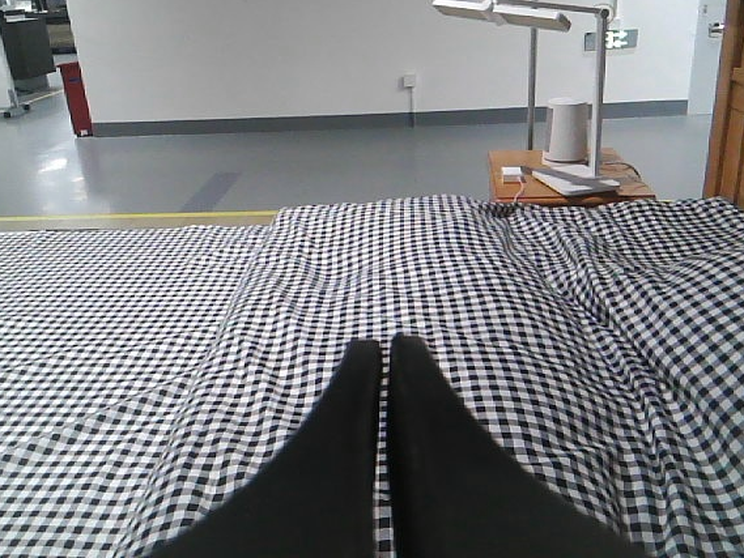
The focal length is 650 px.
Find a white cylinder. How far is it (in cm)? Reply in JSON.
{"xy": [566, 130], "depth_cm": 185.3}
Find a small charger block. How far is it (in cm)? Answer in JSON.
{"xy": [513, 171], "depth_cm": 180.6}
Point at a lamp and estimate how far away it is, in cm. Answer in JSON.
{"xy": [507, 12], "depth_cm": 140.6}
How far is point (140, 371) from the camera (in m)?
0.985
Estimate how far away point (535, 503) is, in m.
0.068
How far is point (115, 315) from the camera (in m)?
1.169
